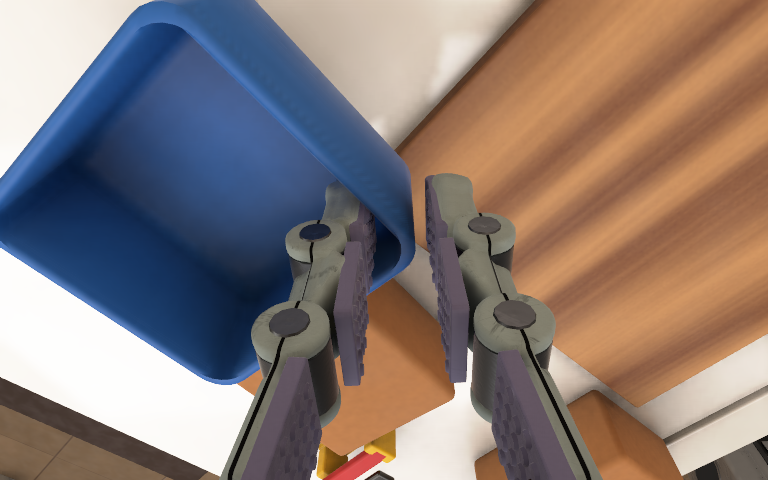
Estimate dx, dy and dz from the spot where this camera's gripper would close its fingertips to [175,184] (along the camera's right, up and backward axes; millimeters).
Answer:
(-79, 20, -40)

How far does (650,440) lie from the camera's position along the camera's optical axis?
0.318 metres

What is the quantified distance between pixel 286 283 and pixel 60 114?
0.310 ft

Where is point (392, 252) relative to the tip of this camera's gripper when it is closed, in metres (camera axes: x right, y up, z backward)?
(-0.002, -0.003, -0.007)

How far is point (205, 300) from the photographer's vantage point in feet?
0.610

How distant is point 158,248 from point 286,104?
92 millimetres

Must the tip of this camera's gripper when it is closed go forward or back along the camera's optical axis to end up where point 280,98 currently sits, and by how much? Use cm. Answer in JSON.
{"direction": "back", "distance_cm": 2.1}

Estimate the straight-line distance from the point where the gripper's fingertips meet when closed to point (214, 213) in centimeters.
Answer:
8.2

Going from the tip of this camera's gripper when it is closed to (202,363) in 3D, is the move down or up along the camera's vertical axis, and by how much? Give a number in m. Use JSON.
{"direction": "down", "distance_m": 0.041}

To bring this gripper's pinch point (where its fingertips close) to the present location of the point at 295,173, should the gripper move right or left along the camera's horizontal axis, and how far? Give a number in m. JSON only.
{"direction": "left", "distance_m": 0.036}

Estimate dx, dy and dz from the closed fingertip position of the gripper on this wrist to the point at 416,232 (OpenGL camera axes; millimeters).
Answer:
(11, 4, -99)

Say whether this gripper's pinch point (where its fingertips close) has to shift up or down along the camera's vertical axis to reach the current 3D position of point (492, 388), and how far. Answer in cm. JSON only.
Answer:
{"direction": "down", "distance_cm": 2.8}

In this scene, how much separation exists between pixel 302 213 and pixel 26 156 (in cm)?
8.5

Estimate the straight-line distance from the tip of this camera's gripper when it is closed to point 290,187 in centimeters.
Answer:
5.9

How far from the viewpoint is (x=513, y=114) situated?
207 millimetres

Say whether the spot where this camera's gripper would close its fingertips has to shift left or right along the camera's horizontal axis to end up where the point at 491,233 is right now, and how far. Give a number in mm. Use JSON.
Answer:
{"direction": "right", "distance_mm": 21}

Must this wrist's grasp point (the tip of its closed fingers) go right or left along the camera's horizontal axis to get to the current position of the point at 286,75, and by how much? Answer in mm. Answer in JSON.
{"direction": "left", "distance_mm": 30}

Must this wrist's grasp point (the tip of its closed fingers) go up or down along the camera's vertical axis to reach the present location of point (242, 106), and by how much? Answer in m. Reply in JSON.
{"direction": "up", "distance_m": 0.044}

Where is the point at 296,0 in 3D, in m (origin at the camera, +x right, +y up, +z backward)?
(-0.034, 0.093, -0.196)

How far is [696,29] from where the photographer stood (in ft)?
0.620
